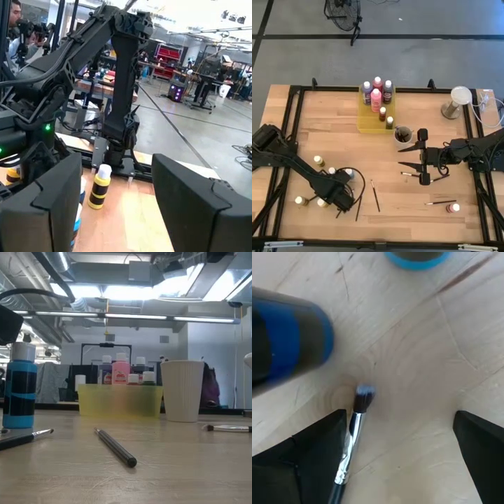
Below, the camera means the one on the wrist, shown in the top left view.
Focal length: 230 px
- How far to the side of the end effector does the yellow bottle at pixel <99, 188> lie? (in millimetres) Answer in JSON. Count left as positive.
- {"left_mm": 9}
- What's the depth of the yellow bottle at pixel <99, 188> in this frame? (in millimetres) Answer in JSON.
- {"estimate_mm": 484}
